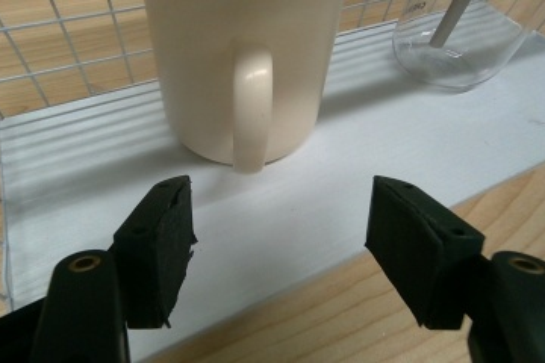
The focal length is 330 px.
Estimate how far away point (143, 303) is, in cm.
7.1
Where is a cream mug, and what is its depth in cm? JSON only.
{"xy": [242, 49], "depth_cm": 10.1}
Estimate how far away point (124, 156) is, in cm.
17.1
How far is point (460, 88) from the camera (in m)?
0.212
